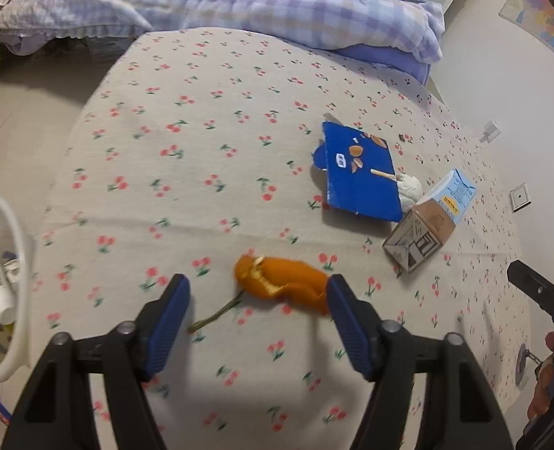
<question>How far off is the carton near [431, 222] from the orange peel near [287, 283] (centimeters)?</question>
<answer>About 10.5 centimeters apart.</answer>
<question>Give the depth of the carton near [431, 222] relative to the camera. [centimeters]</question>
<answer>Maybe 14.2 centimeters.</answer>
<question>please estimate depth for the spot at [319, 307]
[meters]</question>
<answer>The spot at [319, 307] sits about 0.146 meters away.</answer>
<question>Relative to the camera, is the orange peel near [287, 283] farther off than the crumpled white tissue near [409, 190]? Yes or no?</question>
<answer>No.</answer>
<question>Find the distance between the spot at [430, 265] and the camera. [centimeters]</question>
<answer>I'd estimate 19.7 centimeters.</answer>
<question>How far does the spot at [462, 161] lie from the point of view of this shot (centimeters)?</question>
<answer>I'd say 32.0 centimeters.</answer>
